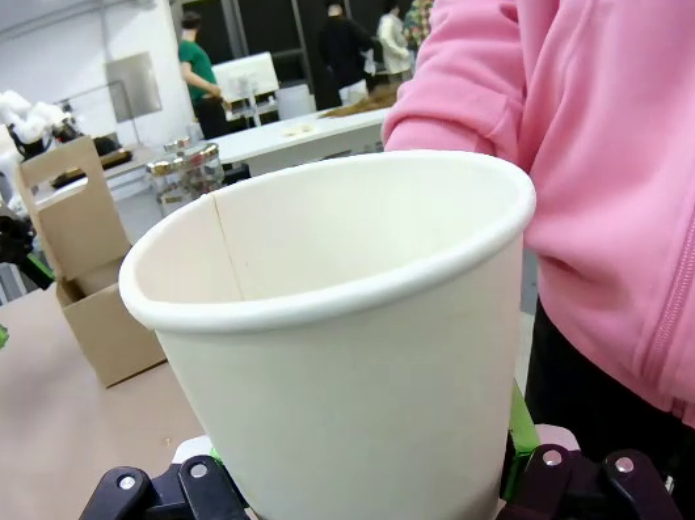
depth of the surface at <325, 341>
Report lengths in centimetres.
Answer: approximately 6.9 centimetres
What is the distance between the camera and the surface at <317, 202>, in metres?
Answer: approximately 0.145 metres
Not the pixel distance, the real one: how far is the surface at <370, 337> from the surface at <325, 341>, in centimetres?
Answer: approximately 0.7 centimetres
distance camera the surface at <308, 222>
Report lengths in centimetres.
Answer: approximately 14.6 centimetres
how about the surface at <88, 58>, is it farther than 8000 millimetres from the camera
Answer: no
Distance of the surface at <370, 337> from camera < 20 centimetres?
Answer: yes
